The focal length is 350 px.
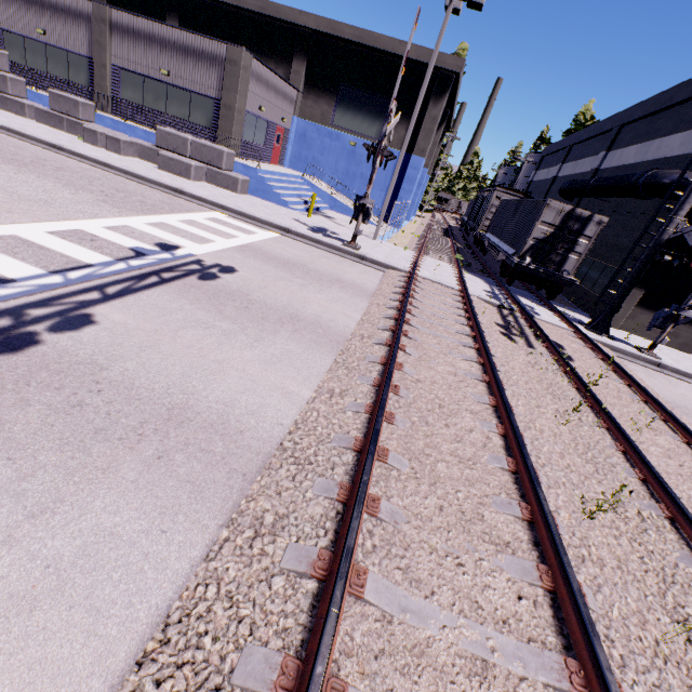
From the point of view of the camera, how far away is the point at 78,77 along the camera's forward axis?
20391 millimetres

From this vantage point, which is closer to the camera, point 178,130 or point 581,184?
point 178,130

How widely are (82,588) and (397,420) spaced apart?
364cm

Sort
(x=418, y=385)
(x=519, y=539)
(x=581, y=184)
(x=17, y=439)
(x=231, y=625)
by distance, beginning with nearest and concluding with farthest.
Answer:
(x=231, y=625) < (x=17, y=439) < (x=519, y=539) < (x=418, y=385) < (x=581, y=184)

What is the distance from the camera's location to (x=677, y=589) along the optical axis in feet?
12.7

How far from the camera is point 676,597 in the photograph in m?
3.79

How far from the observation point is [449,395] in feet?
20.0

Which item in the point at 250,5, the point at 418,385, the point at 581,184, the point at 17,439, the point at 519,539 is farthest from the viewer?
the point at 250,5

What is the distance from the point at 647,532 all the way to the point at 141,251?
10.5m

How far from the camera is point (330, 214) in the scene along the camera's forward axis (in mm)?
22344

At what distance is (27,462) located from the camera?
121 inches

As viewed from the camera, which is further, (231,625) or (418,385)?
(418,385)

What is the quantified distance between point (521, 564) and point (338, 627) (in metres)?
2.04

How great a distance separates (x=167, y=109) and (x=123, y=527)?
24288 millimetres

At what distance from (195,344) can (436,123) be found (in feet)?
82.1

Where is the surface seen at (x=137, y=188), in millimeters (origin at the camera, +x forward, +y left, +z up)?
(13555, 8154, 6163)

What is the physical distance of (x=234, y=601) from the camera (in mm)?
2527

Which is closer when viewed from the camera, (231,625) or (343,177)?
(231,625)

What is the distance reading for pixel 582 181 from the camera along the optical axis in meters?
20.9

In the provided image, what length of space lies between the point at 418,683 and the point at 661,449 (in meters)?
7.26

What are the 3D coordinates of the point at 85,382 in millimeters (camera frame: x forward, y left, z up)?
(4102, 3083, -429)

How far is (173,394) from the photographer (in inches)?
172

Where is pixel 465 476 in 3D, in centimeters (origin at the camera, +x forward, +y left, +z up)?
(437, -151, -165)
